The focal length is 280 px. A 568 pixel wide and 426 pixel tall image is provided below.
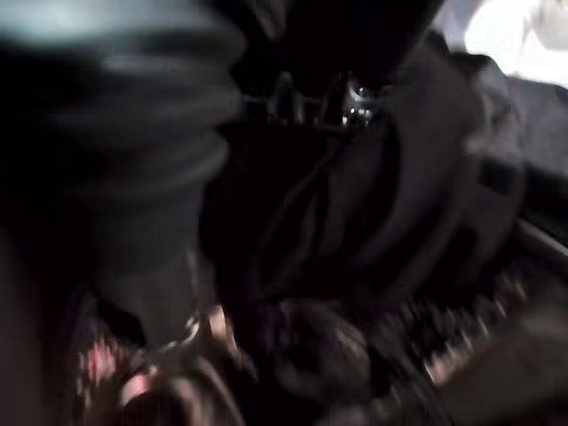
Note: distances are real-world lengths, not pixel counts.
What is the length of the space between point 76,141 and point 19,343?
9.9cm

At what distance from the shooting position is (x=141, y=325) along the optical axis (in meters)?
0.094

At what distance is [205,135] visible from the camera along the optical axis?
7.3 cm

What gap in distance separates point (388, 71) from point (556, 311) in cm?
13.7

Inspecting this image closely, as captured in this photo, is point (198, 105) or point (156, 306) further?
point (156, 306)

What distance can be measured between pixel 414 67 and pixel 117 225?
120mm

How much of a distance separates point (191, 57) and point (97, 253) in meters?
0.058

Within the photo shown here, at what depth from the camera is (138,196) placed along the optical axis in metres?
0.072

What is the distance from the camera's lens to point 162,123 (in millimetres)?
64

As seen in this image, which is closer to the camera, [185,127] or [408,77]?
[185,127]

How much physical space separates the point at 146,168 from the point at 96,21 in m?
0.029

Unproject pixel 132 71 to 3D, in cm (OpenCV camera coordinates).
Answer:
(-2.8, -3.1, 5.7)

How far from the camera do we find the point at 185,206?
8.1cm

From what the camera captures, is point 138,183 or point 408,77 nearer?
point 138,183

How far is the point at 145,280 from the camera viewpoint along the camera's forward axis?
0.087 metres

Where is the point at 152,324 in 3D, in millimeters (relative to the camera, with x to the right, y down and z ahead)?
(-40, 33, 94)

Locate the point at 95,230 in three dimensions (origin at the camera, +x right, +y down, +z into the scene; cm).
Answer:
(-4.7, 0.1, 7.6)

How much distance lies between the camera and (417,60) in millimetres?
108

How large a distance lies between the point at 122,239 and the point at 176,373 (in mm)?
83

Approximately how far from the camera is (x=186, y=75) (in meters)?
0.063

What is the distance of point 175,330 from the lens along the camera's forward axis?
10.0 centimetres
